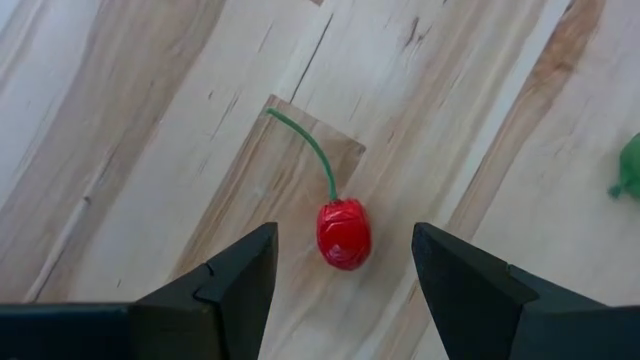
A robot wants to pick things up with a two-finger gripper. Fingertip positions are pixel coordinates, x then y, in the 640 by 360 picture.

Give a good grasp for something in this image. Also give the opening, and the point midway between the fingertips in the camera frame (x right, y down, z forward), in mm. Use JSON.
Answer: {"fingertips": [[288, 233], [396, 232]], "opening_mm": 43, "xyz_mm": [8, 20, 129]}

